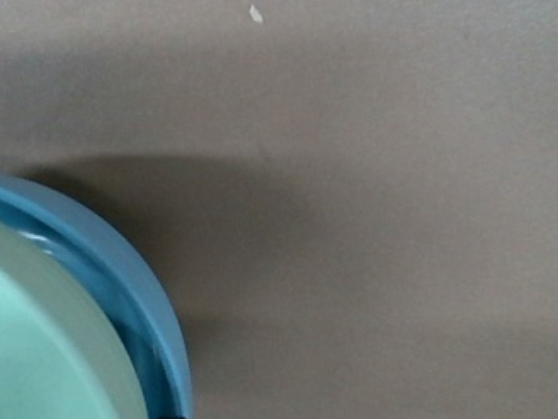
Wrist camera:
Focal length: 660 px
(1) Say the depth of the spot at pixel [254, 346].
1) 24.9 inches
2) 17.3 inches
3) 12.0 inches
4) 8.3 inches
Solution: 4
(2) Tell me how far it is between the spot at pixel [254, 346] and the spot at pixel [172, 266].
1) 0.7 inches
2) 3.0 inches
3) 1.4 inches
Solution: 3
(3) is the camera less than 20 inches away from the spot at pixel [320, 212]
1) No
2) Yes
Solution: 2
